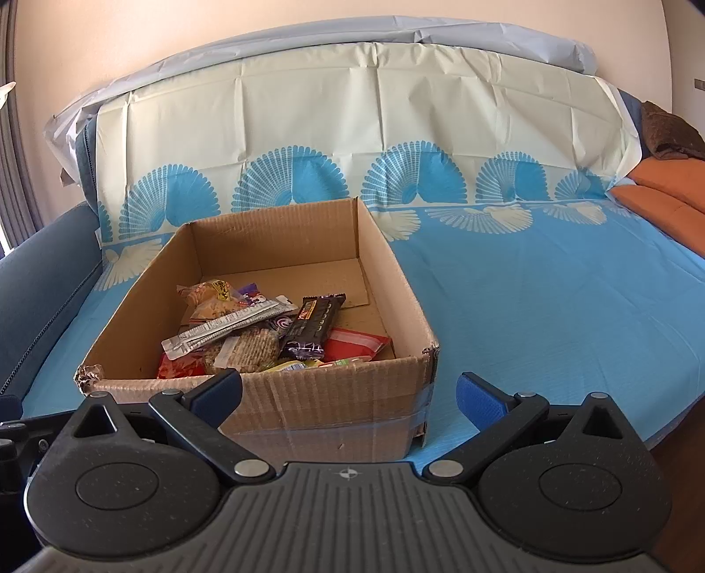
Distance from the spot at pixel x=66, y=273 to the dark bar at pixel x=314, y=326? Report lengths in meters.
0.563 m.
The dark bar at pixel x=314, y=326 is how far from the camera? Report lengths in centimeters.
35.2 cm.
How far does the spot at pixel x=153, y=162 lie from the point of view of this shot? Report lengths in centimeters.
63.3 cm.
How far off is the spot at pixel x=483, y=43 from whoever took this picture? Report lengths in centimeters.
66.1 cm.
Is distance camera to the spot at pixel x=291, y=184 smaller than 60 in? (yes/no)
Yes.
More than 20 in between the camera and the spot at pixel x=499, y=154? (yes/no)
Yes.
